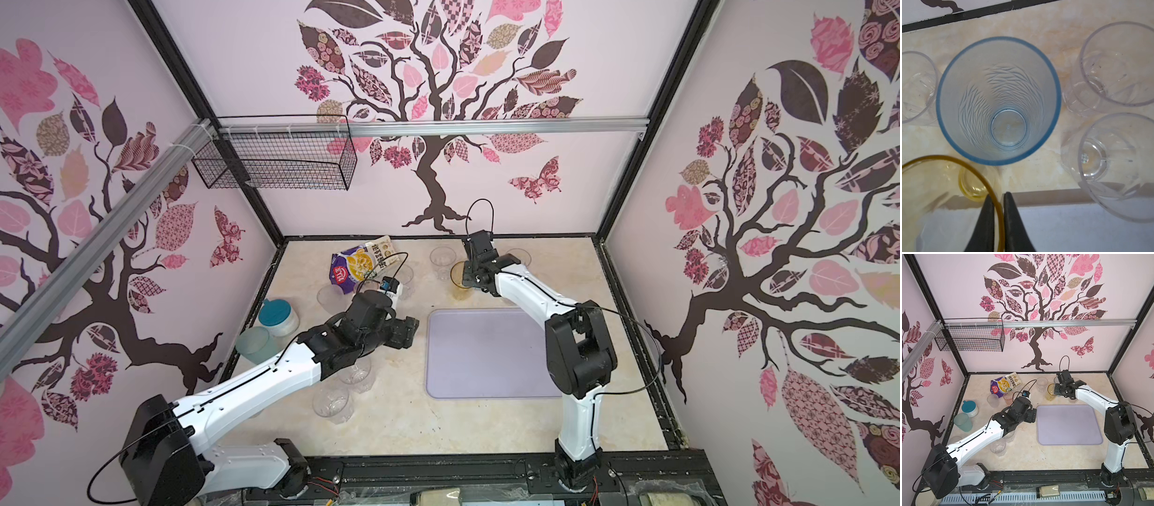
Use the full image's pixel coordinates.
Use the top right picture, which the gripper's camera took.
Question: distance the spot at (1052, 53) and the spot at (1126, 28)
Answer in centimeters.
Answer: 10.5 centimeters

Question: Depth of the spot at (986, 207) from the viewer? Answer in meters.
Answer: 0.077 meters

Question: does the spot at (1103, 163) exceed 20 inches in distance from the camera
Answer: no

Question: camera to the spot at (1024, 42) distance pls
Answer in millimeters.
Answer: 98 millimeters

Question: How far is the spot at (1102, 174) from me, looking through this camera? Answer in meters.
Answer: 0.226 meters

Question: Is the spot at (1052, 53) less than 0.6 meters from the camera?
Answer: yes

